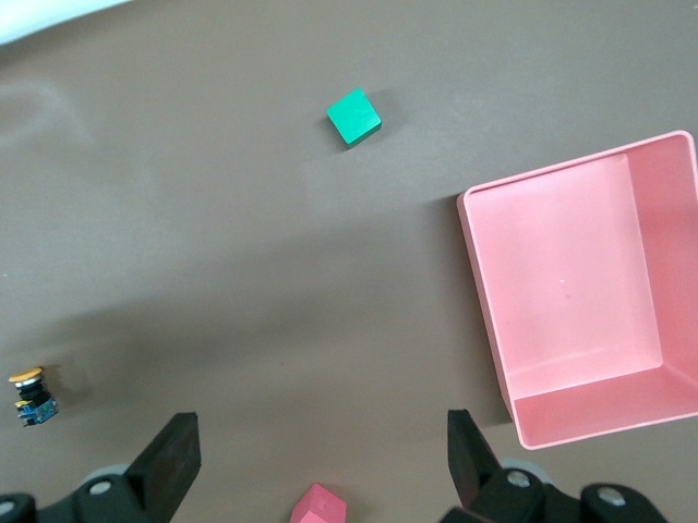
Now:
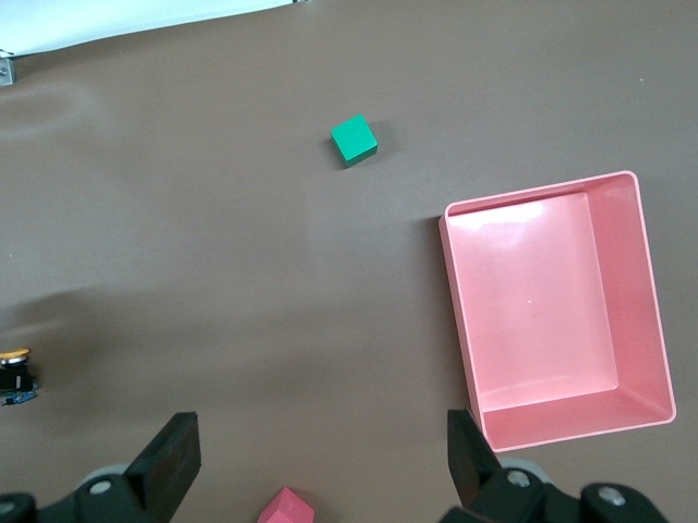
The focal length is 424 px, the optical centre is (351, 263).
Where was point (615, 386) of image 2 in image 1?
[659, 364]
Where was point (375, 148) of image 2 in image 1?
[379, 125]
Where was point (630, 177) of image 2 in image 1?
[685, 137]
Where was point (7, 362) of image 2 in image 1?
[22, 384]
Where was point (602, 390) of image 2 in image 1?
[645, 369]
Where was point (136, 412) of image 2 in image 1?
[158, 421]
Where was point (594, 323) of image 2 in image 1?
[636, 298]
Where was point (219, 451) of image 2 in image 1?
[245, 454]
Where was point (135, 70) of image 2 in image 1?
[101, 58]
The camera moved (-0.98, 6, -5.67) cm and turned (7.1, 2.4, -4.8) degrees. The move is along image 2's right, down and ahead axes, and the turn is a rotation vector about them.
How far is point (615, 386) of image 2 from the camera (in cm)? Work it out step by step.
In image 1: (659, 364)
Lens distortion: small
With the camera's turn undone = (659, 364) rotated by (-7.1, -2.4, 4.8) degrees = (633, 443)
Disparity in y = 443 - 386 = 57 px
Pixels from centre = 443 - 263 = 180 px
Depth = (focal length × move down - pixels from centre × move ahead) / disparity = (424 × 6 - 180 × (-5.67)) / 57 = (2544 - (-1020.6)) / 57 = 3564.6 / 57 = 62.5 cm
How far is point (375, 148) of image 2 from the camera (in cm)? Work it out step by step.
In image 1: (379, 125)
Lens distortion: small
With the camera's turn undone = (379, 125) rotated by (-7.1, -2.4, 4.8) degrees = (370, 183)
Disparity in y = 183 - 148 = 35 px
Pixels from centre = 183 - 263 = -80 px
Depth = (focal length × move down - pixels from centre × move ahead) / disparity = (424 × 6 - (-80) × (-5.67)) / 35 = (2544 - 453.6) / 35 = 2090.4 / 35 = 59.7 cm
